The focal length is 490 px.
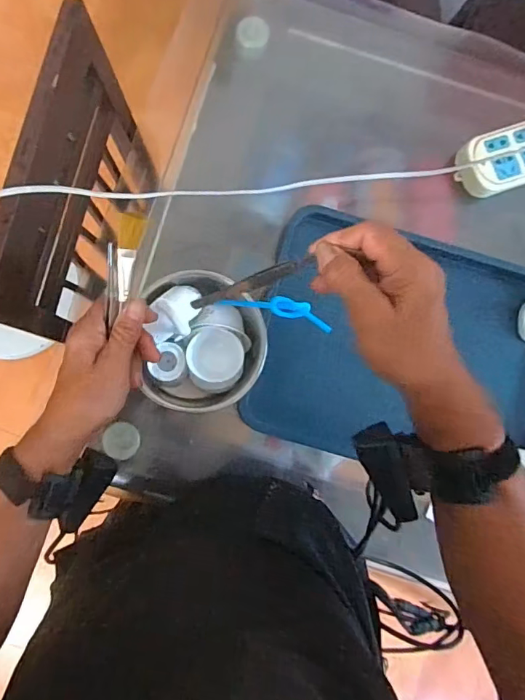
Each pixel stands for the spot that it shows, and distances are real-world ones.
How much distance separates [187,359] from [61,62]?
0.329 meters

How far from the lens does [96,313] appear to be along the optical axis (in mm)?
410

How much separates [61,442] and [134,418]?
40.1 cm

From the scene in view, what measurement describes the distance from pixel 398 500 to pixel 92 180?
49.3 centimetres

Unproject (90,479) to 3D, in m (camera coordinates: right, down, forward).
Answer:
(-0.155, 0.114, 0.422)

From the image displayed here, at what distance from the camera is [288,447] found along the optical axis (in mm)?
811

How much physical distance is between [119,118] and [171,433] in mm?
469

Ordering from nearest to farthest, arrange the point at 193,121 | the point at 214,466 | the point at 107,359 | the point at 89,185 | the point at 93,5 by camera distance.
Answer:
the point at 107,359
the point at 89,185
the point at 193,121
the point at 214,466
the point at 93,5

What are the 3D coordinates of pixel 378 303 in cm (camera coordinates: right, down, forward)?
(7.4, -3.2, 34.5)

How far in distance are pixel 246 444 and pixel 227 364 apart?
0.267 metres

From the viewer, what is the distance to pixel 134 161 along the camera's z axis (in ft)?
2.189

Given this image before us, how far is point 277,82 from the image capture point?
696 mm

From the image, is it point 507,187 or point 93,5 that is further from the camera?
point 93,5

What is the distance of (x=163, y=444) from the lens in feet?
2.552

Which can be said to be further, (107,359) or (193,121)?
(193,121)

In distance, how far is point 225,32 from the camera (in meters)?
0.668

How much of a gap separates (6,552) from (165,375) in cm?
24.7

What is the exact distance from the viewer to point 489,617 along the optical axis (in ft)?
1.205

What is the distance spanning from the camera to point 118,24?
4.570ft

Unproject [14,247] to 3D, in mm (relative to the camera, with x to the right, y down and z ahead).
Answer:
(-242, -99, 443)

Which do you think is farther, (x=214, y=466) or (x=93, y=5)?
(x=93, y=5)

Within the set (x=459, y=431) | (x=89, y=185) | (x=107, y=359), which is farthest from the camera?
(x=89, y=185)

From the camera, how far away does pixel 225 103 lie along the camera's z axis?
69.7cm
